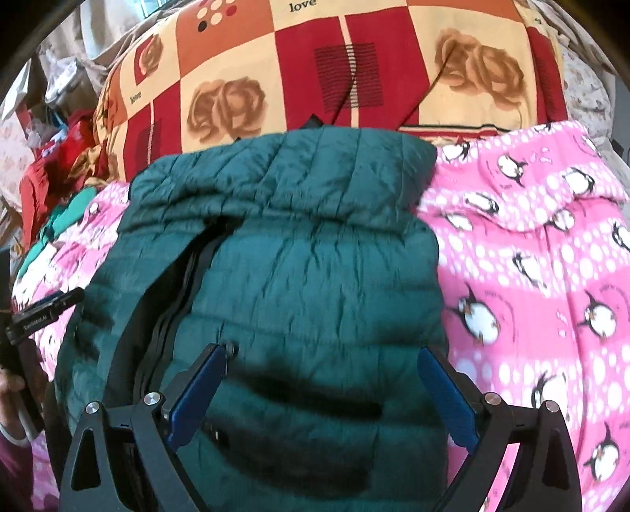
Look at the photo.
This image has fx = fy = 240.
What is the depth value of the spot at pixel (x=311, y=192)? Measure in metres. 0.210 m.
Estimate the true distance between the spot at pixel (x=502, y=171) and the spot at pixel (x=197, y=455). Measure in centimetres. 45.9 cm.
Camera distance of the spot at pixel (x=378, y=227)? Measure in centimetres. 20.2 cm.
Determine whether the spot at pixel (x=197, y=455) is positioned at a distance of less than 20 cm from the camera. Yep.
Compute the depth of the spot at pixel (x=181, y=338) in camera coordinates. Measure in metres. 0.167 m.
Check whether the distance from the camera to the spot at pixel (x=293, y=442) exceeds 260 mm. Nope.
